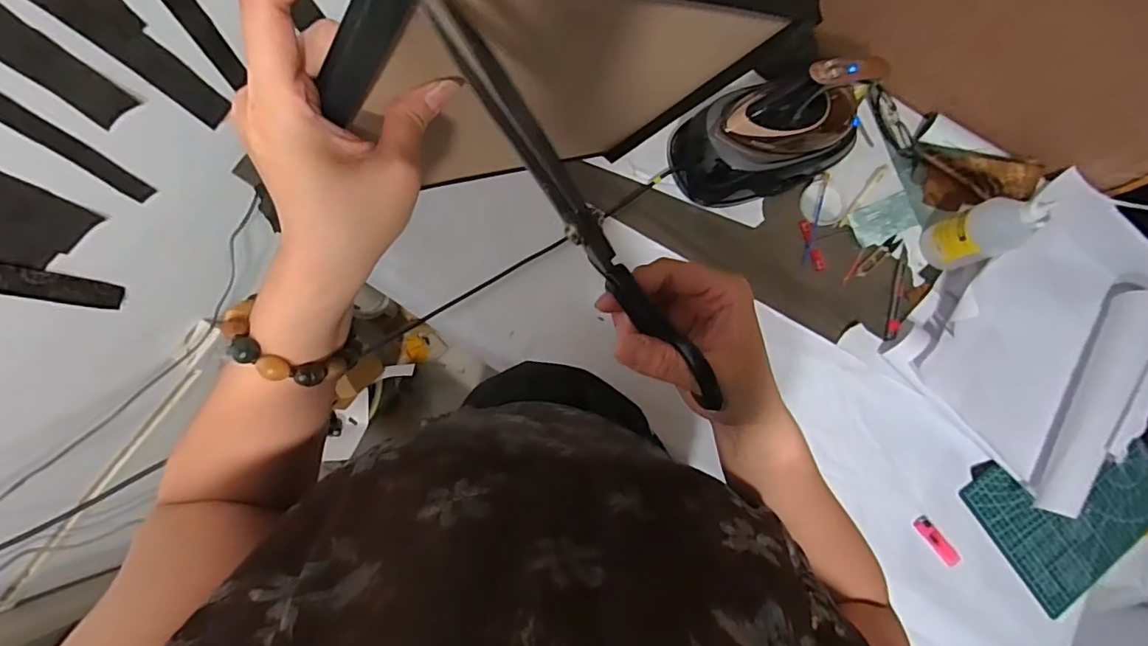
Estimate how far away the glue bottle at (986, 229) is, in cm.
77.2
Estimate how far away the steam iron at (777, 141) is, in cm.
76.6
